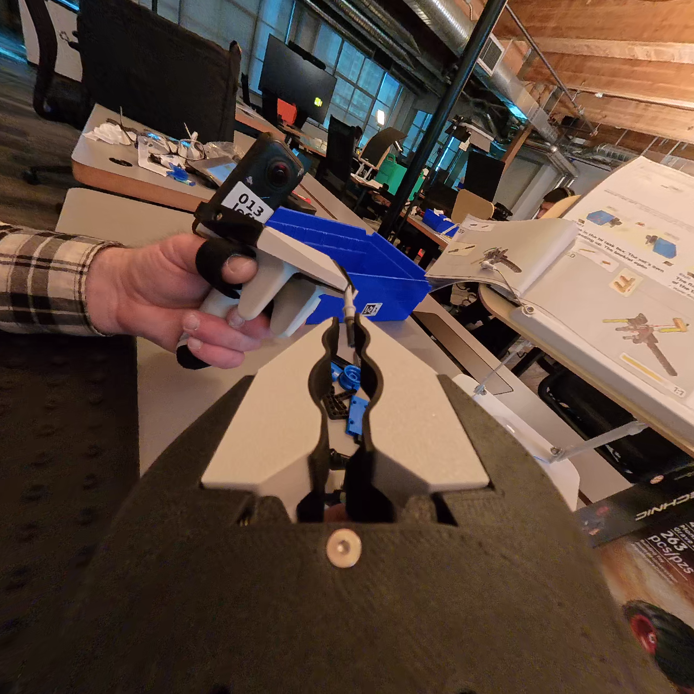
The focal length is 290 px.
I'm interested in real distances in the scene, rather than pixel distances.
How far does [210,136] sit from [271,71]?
578.2 cm

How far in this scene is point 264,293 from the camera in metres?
0.181

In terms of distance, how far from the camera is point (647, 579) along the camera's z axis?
227mm

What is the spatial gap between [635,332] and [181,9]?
8.069 meters

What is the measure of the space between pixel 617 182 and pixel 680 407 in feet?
1.094

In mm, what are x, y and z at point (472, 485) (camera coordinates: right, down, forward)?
(27, 30, 64)

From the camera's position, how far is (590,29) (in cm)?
366.4

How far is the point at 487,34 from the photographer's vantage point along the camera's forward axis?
0.825 metres

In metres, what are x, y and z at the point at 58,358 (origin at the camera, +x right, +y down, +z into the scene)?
(-0.230, 0.009, 0.233)

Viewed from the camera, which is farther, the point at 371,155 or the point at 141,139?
the point at 371,155

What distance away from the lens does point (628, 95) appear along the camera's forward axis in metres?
4.296

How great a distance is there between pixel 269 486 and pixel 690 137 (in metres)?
7.394

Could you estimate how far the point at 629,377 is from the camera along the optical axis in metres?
0.296

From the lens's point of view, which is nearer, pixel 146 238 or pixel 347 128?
pixel 146 238

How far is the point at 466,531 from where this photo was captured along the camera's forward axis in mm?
52

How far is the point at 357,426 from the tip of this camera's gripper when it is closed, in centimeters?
20.4

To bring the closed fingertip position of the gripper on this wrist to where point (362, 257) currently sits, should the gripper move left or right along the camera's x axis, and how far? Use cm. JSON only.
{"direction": "right", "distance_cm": 3.7}

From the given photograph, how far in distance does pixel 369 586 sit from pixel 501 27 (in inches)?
273.82

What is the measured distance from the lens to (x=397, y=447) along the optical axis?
71 millimetres

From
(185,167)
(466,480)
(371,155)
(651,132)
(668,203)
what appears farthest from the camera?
(651,132)

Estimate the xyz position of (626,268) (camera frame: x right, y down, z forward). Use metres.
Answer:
(0.337, -0.094, 0.351)

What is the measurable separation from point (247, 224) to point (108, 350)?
187mm

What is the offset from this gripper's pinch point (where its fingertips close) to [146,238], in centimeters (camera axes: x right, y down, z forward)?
(-30.8, -15.2, 29.3)

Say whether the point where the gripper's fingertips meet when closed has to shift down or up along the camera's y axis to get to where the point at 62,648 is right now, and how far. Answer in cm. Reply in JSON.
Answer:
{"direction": "down", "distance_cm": 5.8}

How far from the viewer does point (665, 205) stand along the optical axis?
0.391m

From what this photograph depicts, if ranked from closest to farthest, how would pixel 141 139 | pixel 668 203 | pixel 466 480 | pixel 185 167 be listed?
1. pixel 466 480
2. pixel 668 203
3. pixel 141 139
4. pixel 185 167

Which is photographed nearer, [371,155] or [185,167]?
[185,167]
